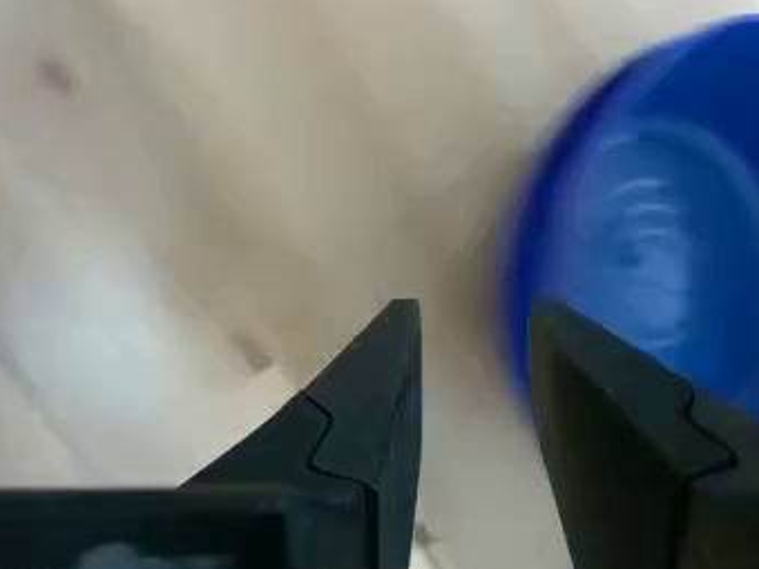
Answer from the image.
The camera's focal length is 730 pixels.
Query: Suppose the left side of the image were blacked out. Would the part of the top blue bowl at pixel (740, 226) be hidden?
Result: no
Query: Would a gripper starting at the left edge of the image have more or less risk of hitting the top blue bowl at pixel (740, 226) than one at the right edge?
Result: less
